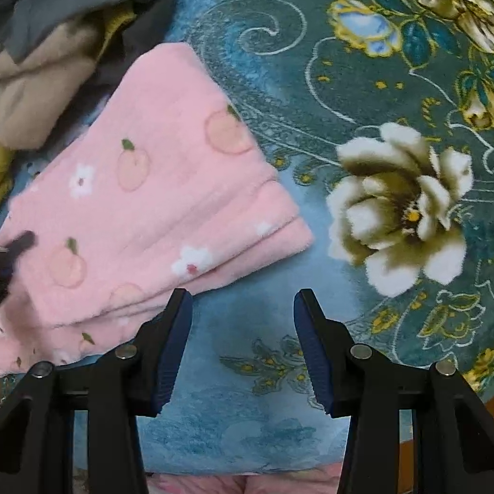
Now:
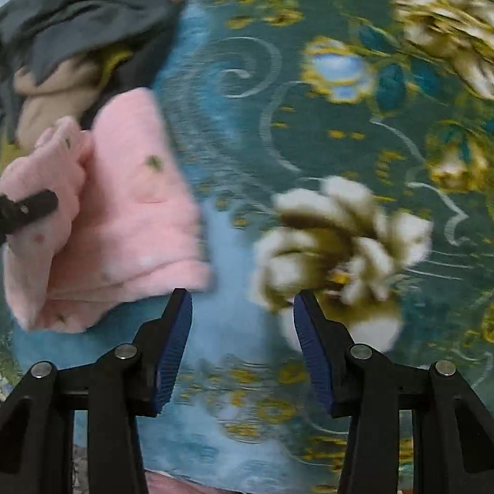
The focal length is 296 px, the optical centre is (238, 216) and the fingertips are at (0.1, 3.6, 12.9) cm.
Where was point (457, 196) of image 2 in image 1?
[484, 132]
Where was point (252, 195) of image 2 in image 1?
[310, 149]
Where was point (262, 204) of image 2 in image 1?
[323, 156]
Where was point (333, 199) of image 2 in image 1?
[392, 144]
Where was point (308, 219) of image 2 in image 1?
[374, 165]
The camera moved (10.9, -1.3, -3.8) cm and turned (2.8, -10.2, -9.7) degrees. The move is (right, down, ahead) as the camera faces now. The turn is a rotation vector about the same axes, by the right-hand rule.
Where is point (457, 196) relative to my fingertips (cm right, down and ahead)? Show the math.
Same point in image 1: (484, 132)
Lens distortion: too large to triangulate
Depth by eye ≈ 21.0 cm
Right of the camera ≈ 19.6 cm
Down from the camera ≈ -1.8 cm
From the fingertips = (right, down, depth) - fingertips = (19.6, -1.8, 21.0) - (0.1, 3.6, 12.9) = (19.5, -5.4, 8.1) cm
Between the fingers? no
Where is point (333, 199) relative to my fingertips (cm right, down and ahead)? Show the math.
Same point in image 1: (392, 144)
Lens distortion: too large to triangulate
Depth by eye ≈ 25.5 cm
Right of the camera ≈ 8.5 cm
Down from the camera ≈ -1.5 cm
From the fingertips = (right, down, depth) - fingertips = (8.5, -1.5, 25.5) - (0.1, 3.6, 12.9) = (8.4, -5.1, 12.6) cm
Between the fingers? no
